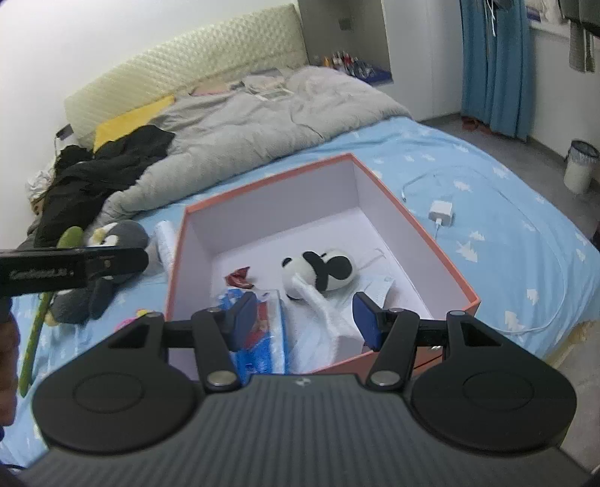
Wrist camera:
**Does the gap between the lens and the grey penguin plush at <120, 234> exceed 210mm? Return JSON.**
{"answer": true}

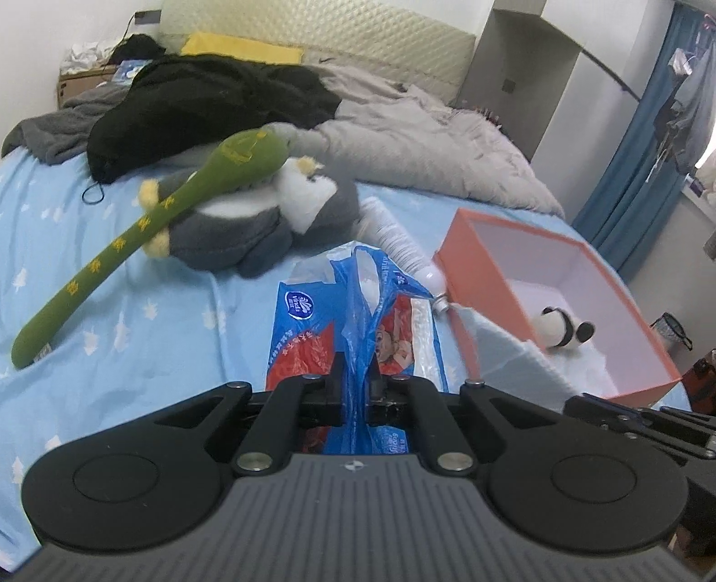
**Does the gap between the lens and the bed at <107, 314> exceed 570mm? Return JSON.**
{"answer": false}

